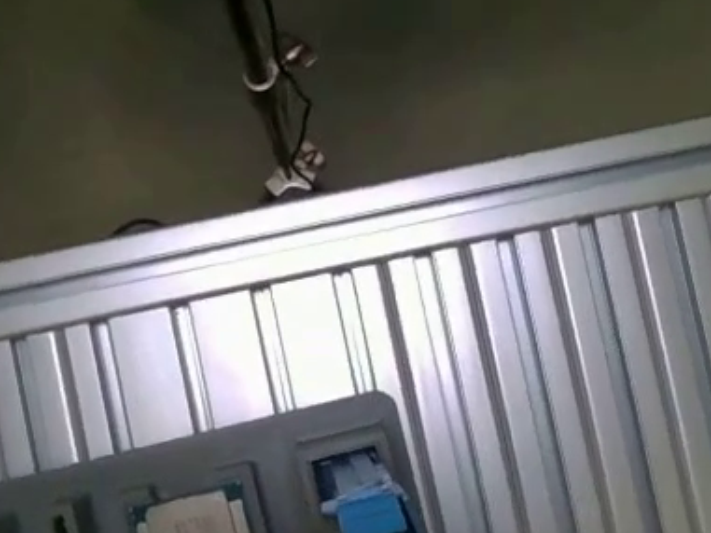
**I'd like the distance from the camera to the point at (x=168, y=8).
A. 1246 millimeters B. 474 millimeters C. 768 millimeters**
A. 1246 millimeters

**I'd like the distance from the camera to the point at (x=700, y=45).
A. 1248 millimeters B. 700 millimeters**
A. 1248 millimeters

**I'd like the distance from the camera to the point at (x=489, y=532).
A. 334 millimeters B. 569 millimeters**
A. 334 millimeters

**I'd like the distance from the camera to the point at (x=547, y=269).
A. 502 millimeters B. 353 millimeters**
B. 353 millimeters

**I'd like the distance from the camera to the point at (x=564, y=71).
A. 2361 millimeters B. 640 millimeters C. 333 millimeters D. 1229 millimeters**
D. 1229 millimeters

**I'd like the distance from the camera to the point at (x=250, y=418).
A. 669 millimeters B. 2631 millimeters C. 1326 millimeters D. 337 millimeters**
D. 337 millimeters

